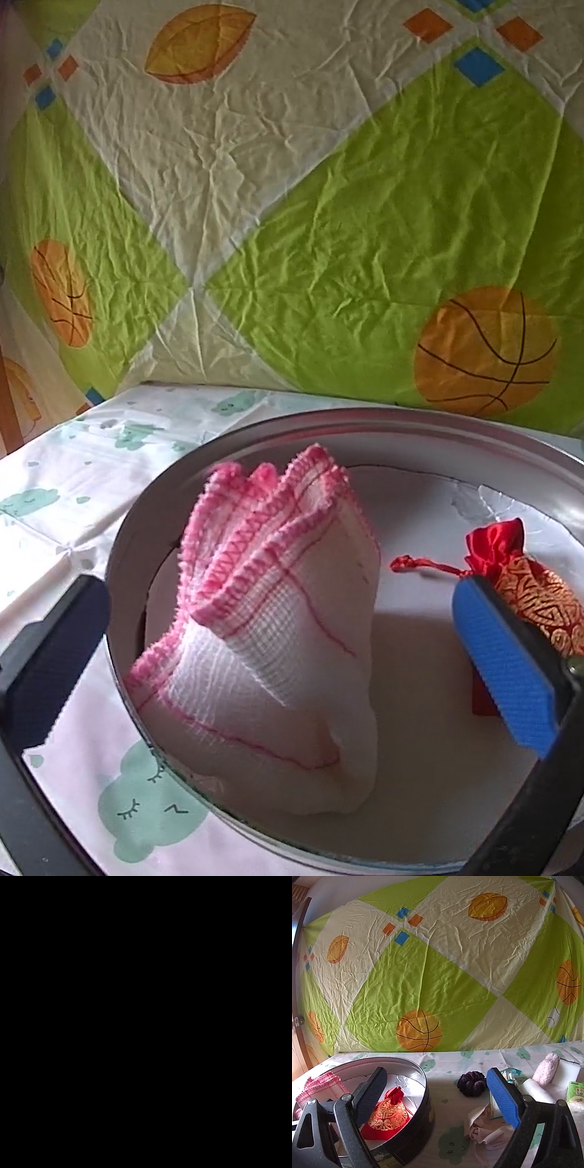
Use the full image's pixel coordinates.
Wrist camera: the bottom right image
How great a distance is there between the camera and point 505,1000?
36.6cm

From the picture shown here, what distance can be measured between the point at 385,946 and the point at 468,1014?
332mm

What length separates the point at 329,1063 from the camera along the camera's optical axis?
0.42m

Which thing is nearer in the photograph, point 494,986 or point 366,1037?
point 494,986

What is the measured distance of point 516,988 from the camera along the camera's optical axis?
0.35 m

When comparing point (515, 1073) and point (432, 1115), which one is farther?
point (515, 1073)

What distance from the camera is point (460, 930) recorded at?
322 mm

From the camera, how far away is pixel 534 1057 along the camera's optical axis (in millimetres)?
319

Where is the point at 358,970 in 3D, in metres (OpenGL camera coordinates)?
(-0.268, 0.181, -0.391)

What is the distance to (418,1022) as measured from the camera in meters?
0.41

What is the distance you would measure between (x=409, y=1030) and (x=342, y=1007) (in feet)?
0.96

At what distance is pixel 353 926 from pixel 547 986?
0.72 m

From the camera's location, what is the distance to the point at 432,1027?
40.7 cm

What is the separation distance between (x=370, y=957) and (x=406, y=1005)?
20.7cm

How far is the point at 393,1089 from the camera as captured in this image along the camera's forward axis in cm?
22.0

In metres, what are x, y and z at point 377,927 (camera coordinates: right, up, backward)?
(-0.198, 0.319, -0.348)

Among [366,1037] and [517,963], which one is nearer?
[517,963]
